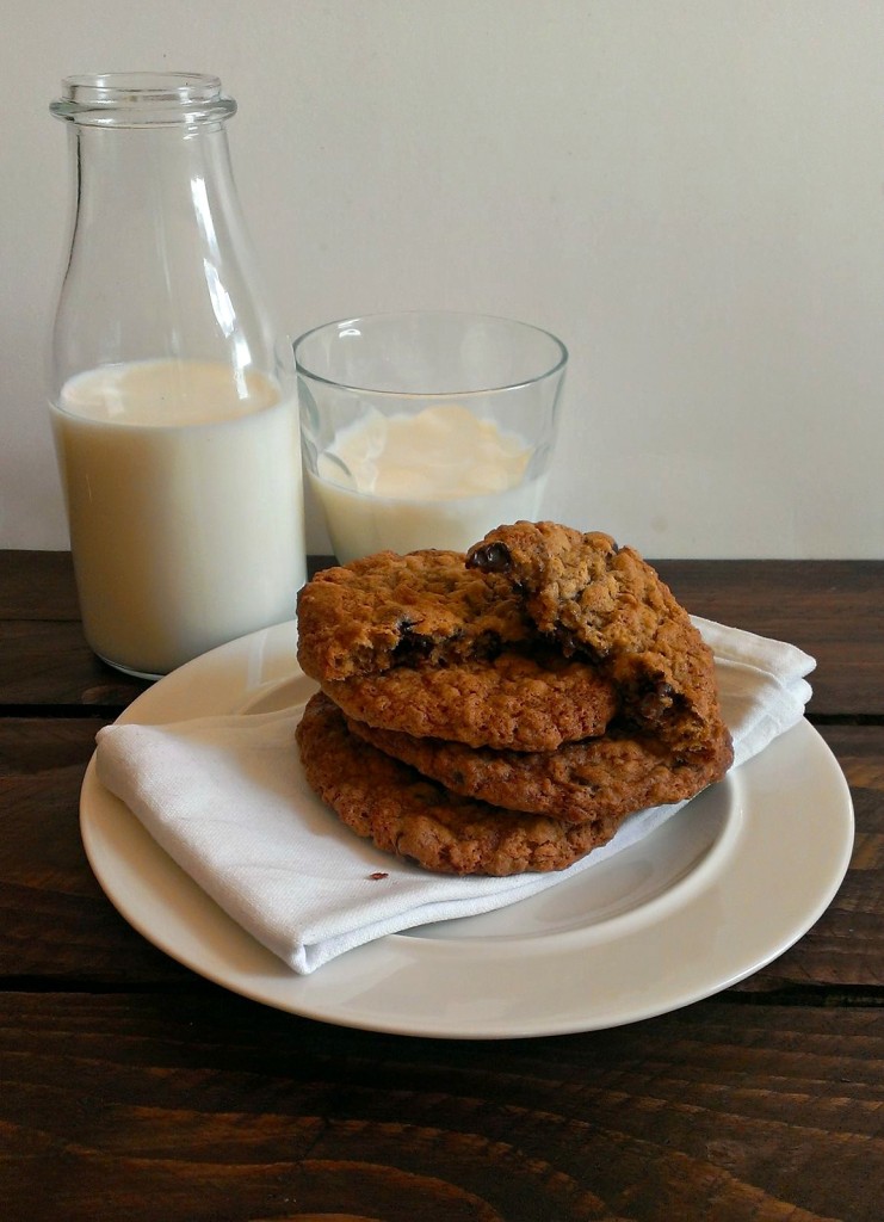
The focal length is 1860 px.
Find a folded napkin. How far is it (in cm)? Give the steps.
Location: (321, 859)
Edges: (165, 850), (799, 717)
Span in pixels = sqrt((799 - 165)^2 + (850 - 717)^2) = 648 px
Real span ≈ 17.2 cm
Distance from the camera = focal length * real span / span in pixels = 1860 * 17.2 / 648 = 49.4 cm
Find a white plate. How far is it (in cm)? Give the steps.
Location: (532, 943)
Edges: (93, 869), (826, 906)
Span in pixels = sqrt((826 - 93)^2 + (906 - 869)^2) = 734 px
Real span ≈ 18.7 cm
Distance from the camera = focal length * real span / span in pixels = 1860 * 18.7 / 734 = 47.4 cm
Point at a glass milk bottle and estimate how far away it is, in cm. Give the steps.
Location: (168, 382)
Edges: (144, 73), (193, 655)
Span in pixels = sqrt((193 - 144)^2 + (655 - 73)^2) = 584 px
Real span ≈ 18.5 cm
Distance from the camera = focal length * real span / span in pixels = 1860 * 18.5 / 584 = 58.9 cm
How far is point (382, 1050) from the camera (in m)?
0.457
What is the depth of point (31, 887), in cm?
50.6
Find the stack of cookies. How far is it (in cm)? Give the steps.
Location: (504, 698)
Edges: (309, 702), (716, 698)
Span in pixels = sqrt((716 - 309)^2 + (702 - 698)^2) = 407 px
Real span ≈ 10.8 cm
Distance from the camera = focal length * real span / span in pixels = 1860 * 10.8 / 407 = 49.4 cm
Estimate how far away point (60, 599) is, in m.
0.686
